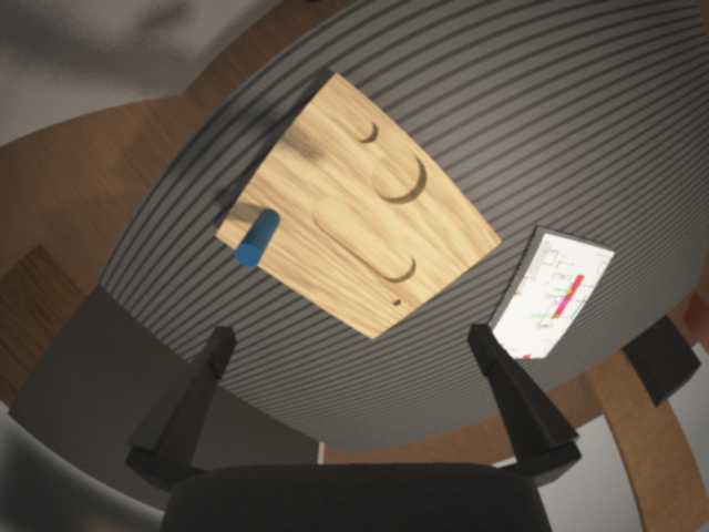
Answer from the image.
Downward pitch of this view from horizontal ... 55°
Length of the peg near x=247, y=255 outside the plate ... 6.0 cm
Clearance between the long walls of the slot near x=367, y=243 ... 3.7 cm
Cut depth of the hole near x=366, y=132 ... 0.8 cm
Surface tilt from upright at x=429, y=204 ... 90°
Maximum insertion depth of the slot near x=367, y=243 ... 0.7 cm
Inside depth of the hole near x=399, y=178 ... 1.0 cm
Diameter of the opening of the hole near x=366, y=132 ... 1.8 cm
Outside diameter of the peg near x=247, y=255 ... 2.0 cm
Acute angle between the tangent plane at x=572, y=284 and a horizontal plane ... 0°
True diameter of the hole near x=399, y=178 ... 4.6 cm
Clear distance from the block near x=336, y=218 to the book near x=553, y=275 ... 5.3 cm
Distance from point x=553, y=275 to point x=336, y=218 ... 25.7 cm
